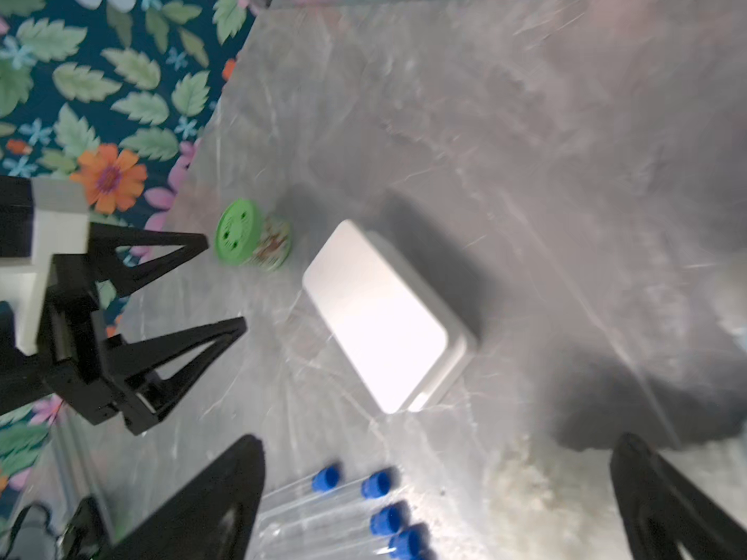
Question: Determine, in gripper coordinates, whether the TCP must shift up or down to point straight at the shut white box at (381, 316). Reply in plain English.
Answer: In the gripper's frame, the vertical direction toward the shut white box at (381, 316) is down.

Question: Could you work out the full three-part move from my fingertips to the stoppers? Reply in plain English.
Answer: It's 3.9 centimeters to the left, 18.0 centimeters down and 10.6 centimeters forward.

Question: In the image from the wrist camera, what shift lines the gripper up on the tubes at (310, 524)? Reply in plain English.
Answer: Just 10.2 centimeters to the left and 24.2 centimeters down.

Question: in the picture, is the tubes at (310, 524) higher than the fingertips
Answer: No.

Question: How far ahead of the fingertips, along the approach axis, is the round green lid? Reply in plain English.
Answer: Approximately 28.7 centimeters.

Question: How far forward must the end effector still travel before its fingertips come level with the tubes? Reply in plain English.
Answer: Looks like 11.1 centimeters.

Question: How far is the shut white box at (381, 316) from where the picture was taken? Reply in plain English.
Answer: I'd say 25.4 centimeters.

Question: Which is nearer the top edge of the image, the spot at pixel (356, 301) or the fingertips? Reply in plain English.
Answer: The spot at pixel (356, 301) is nearer the top of the image than the fingertips.

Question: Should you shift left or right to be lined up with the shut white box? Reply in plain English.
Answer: Left.

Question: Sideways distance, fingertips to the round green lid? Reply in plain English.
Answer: For the round green lid: 20.9 centimeters to the left.

